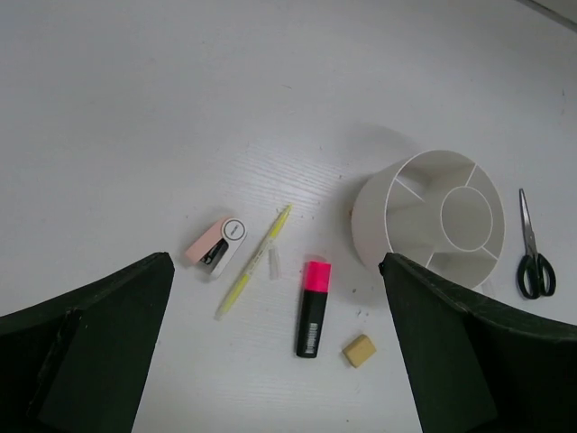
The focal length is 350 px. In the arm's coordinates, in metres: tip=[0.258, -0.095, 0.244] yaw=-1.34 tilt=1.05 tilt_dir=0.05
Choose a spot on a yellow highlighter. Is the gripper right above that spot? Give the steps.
Yellow highlighter: at (239, 284)
Going straight down, the gripper lands at: (222, 266)
Error right in the picture: about 0.020 m
Error up in the picture: about -0.019 m
Picture right, in the arm's axes = (cos(yaw), sin(yaw)) = (cos(-1.34), sin(-1.34)) = (0.229, -0.973)
Picture up, in the arm's axes = (-sin(yaw), cos(yaw)) = (0.973, 0.229)
Move = error right * picture right + error up * picture up = 0.020 * (0.229, -0.973) + (-0.019) * (0.973, 0.229) = (-0.014, -0.024) m
Goal = tip + move = (0.258, -0.095) + (-0.014, -0.024) = (0.244, -0.119) m
Distance to move = sqrt((-0.014)^2 + (-0.024)^2) = 0.028 m
Lined up (within 0.02 m)? 0.028 >= 0.02, so no
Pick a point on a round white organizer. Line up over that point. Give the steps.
Round white organizer: at (431, 209)
Going straight down, the gripper lands at: (222, 266)
Error right in the picture: about 0.182 m
Error up in the picture: about 0.051 m
Picture right, in the arm's axes = (cos(yaw), sin(yaw)) = (cos(-1.34), sin(-1.34)) = (0.229, -0.973)
Picture up, in the arm's axes = (-sin(yaw), cos(yaw)) = (0.973, 0.229)
Move = error right * picture right + error up * picture up = 0.182 * (0.229, -0.973) + 0.051 * (0.973, 0.229) = (0.091, -0.165) m
Goal = tip + move = (0.258, -0.095) + (0.091, -0.165) = (0.349, -0.260) m
Distance to move = sqrt(0.091^2 + (-0.165)^2) = 0.188 m
Lined up before moving (within 0.02 m)? 0.188 >= 0.02, so no
